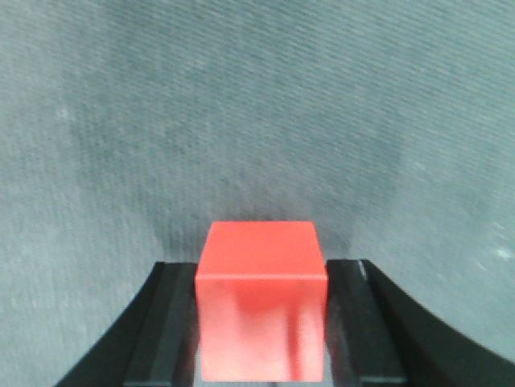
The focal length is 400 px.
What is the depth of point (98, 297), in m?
0.143
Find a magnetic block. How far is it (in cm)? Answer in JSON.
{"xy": [261, 276], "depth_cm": 10.2}
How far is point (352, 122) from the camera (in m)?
0.121
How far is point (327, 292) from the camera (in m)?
0.104
